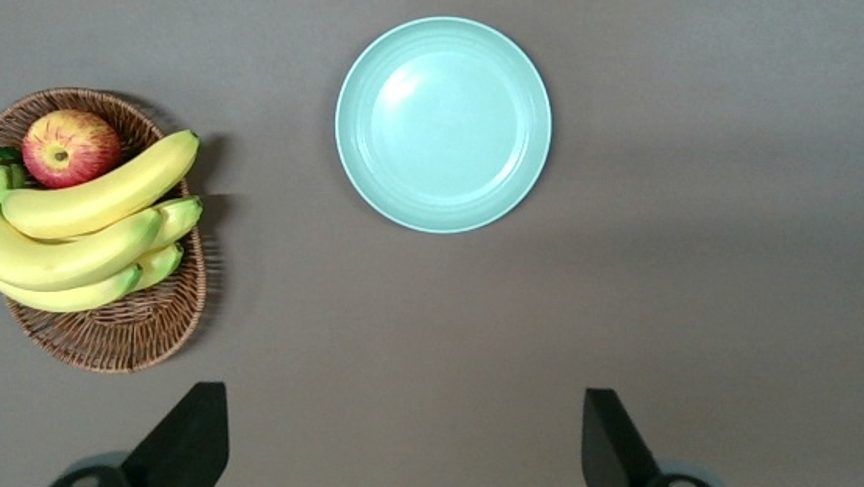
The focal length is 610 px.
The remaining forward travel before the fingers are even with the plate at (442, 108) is forty-two centimetres.
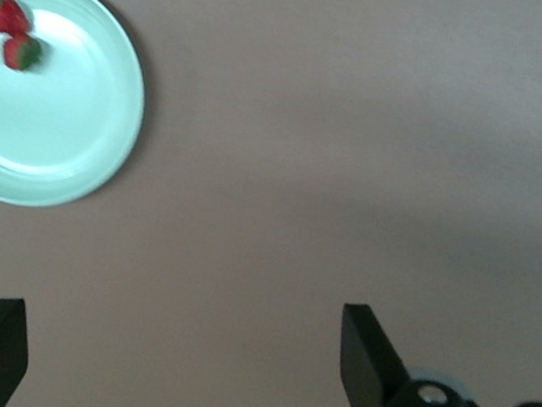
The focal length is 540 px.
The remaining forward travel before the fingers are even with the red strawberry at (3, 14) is twenty-eight centimetres.
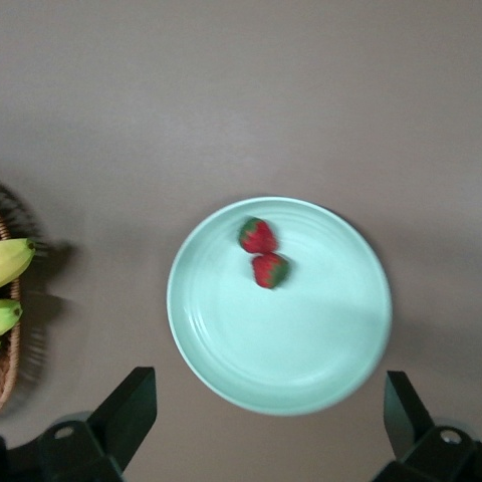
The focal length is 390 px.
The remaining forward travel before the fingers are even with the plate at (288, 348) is twenty centimetres.
